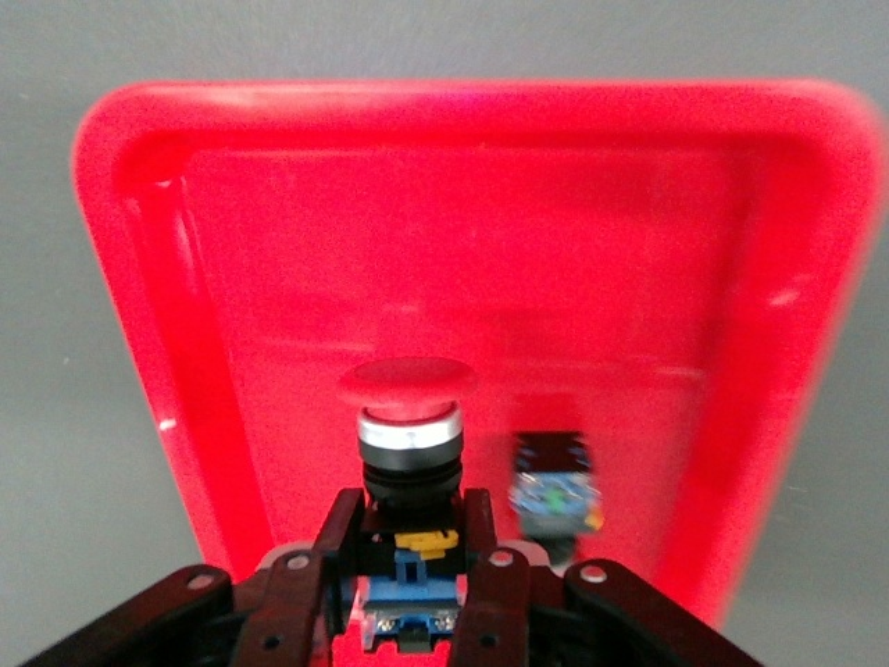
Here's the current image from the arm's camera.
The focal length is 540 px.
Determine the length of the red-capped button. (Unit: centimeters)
Around 3.6 centimeters

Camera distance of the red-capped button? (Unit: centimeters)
Around 14.2 centimeters

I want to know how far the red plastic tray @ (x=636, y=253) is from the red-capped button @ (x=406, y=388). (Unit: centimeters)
Around 12.0 centimeters

